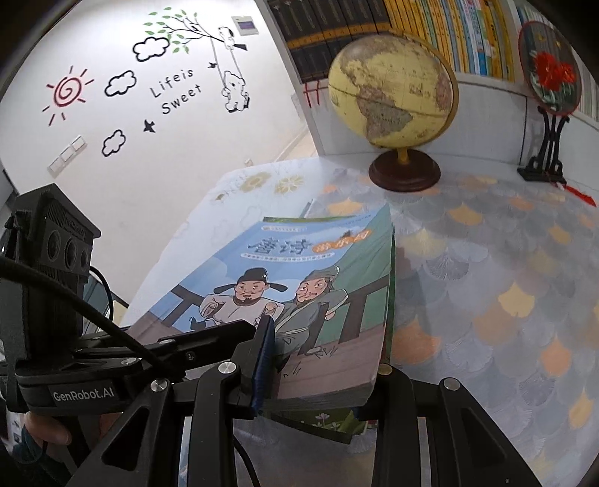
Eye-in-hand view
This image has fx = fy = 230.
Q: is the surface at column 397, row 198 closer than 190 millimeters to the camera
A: No.
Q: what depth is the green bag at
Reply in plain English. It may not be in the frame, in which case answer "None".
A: None
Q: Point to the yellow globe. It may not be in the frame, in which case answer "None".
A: column 393, row 89
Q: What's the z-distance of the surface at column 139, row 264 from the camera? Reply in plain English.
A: Relative to the camera, the surface at column 139, row 264 sits at a depth of 1047 millimeters.
